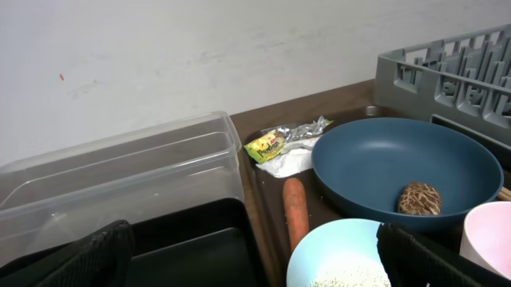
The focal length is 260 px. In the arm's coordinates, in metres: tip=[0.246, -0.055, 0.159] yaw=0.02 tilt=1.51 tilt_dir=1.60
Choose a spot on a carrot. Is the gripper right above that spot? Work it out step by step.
Carrot: pixel (293, 194)
Spot straight below the gripper: below the image
Gap right in the image: about 0.025 m
Gap up in the image: about 0.178 m
Image right, in the arm's axes = (cos(yaw), sin(yaw)) = (cos(0.02), sin(0.02)) = (1.000, 0.020)
Image up, in the arm's axes = (-sin(yaw), cos(yaw)) = (-0.020, 1.000)
Move = gap right * image right + gap up * image up = 0.025 * (1.000, 0.020) + 0.178 * (-0.020, 1.000) = (0.021, 0.178) m
Target = tip + move = (0.246, -0.055) + (0.021, 0.178) = (0.267, 0.123) m
Length of the move = sqrt(0.021^2 + 0.178^2) = 0.179 m
Lined up (within 0.02 m)? 0.179 >= 0.02, so no
